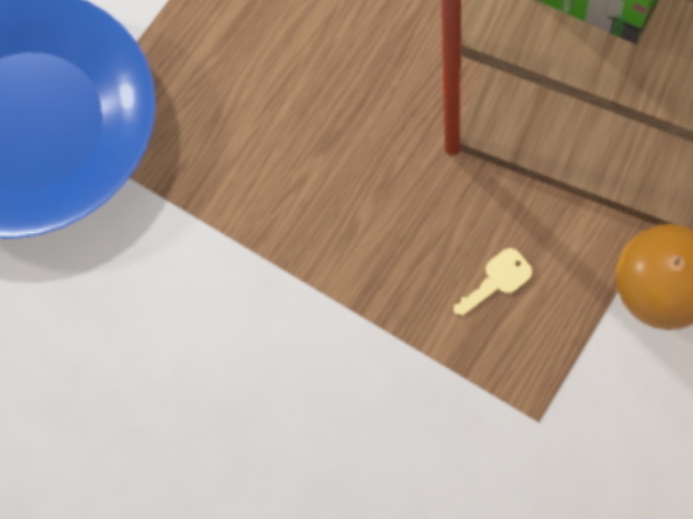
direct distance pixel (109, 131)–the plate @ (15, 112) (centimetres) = 5.9
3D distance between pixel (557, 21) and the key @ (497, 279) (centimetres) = 17.8
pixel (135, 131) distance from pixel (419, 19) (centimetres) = 18.8
